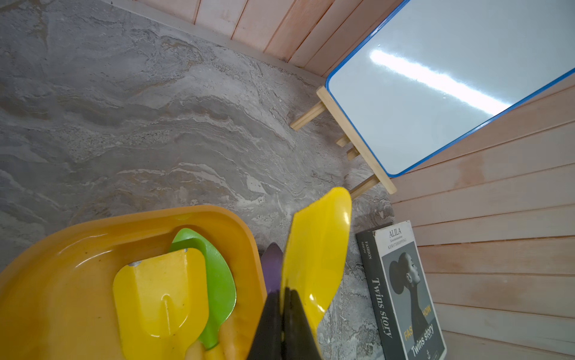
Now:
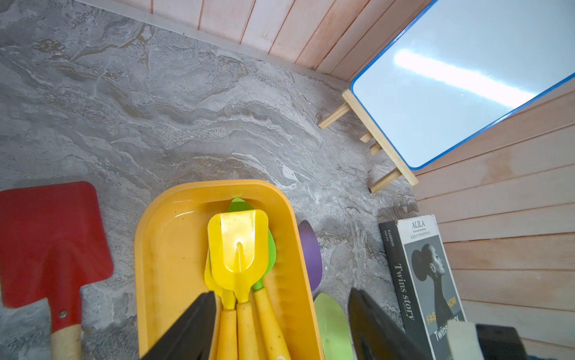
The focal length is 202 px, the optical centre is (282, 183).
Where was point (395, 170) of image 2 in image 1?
[373, 177]
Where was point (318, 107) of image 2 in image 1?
[290, 105]
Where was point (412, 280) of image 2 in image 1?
[389, 295]
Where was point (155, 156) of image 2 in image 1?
[55, 172]
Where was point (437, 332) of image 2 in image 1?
[414, 347]
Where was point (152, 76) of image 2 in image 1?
[54, 56]
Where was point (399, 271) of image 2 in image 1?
[376, 285]
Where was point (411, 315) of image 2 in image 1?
[388, 332]
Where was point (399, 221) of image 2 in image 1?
[376, 232]
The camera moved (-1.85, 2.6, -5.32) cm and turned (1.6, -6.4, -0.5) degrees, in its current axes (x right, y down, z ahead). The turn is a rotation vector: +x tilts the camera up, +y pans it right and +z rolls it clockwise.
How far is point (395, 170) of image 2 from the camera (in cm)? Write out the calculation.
Match in image 1: (373, 177)
Lens distortion: small
With the camera's turn undone = (373, 177) rotated by (-1.6, 6.4, 0.5) degrees = (402, 183)
Parallax in y = 183 - 170 = 13 px
Pixels from centre = 183 - 183 = 0 px
Depth = (focal length * move down - pixels from centre * move ahead) / parallax = (202 * 2.6 - 0 * (-5.32)) / 13 = (525.2 - 0) / 13 = 525.2 / 13 = 40.4 cm
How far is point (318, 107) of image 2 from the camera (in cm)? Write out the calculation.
Match in image 1: (290, 105)
Lens distortion: small
With the camera's turn undone = (290, 105) rotated by (-1.6, 6.4, 0.5) degrees = (313, 111)
Parallax in x = 313 - 318 = -5 px, too small to triangulate
Depth: about 43.3 cm
